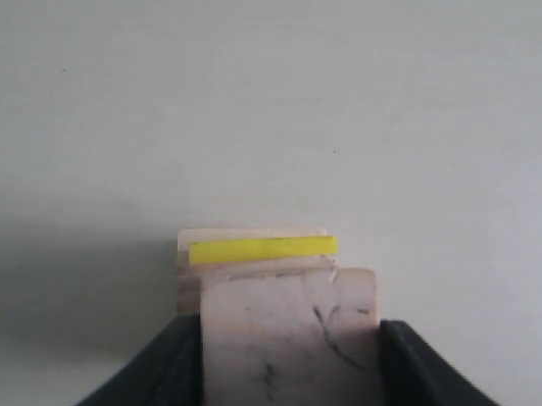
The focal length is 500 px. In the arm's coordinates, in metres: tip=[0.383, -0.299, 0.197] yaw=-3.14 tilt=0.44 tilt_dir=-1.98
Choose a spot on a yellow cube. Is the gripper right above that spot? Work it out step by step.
Yellow cube: at (261, 251)
Where the gripper would land: (297, 355)
Gap right in the image ≈ 0.002 m
Gap up in the image ≈ 0.023 m
Image right, in the arm's axes = (cos(yaw), sin(yaw)) = (cos(-3.14), sin(-3.14)) = (-1.000, -0.002)
Image up, in the arm's axes = (-sin(yaw), cos(yaw)) = (0.002, -1.000)
Move = gap right * image right + gap up * image up = 0.002 * (-1.000, -0.002) + 0.023 * (0.002, -1.000) = (-0.002, -0.023) m
Target = tip + move = (0.383, -0.299) + (-0.002, -0.023) = (0.381, -0.322) m
Distance to move = sqrt((-0.002)^2 + (-0.023)^2) = 0.023 m
Lined up (within 0.02 m)? 0.023 >= 0.02, so no
